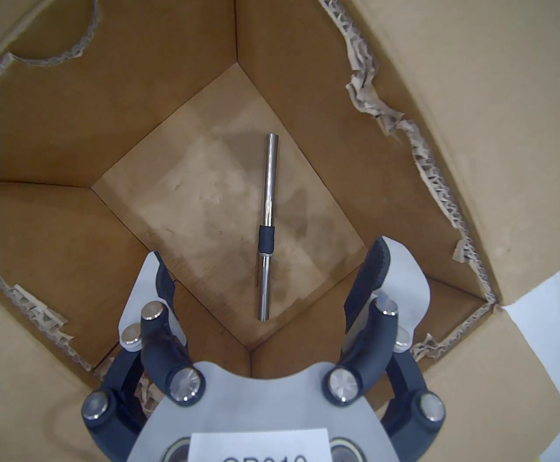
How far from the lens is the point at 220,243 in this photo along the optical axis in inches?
10.41

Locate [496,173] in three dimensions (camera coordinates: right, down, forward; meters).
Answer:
(0.128, -0.037, 0.108)

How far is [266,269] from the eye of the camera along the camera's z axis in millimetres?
259

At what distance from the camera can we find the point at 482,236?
12.0cm

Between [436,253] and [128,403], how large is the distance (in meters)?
0.204

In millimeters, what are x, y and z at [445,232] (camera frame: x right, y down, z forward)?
(117, -3, 135)

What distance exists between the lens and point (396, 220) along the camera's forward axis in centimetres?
17.9

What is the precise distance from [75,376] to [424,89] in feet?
0.794

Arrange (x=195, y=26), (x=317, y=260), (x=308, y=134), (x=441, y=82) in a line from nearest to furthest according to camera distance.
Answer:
1. (x=441, y=82)
2. (x=195, y=26)
3. (x=308, y=134)
4. (x=317, y=260)

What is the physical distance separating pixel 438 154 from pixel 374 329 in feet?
0.338

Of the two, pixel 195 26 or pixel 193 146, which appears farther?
pixel 193 146

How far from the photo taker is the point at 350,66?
10.6 centimetres

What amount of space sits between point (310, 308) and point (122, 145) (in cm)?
29.4

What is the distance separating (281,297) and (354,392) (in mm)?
235

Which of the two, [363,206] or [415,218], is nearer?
[415,218]

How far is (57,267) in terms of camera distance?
14.5 cm

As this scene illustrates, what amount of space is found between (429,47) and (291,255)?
22.8cm

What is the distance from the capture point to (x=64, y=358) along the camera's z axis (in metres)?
0.114

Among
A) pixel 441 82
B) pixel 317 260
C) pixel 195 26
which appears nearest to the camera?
pixel 441 82

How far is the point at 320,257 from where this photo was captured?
0.283m

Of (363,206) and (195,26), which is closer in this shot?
(195,26)

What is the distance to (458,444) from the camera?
0.142m

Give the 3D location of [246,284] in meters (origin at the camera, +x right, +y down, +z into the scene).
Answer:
(-0.033, 0.064, 0.278)
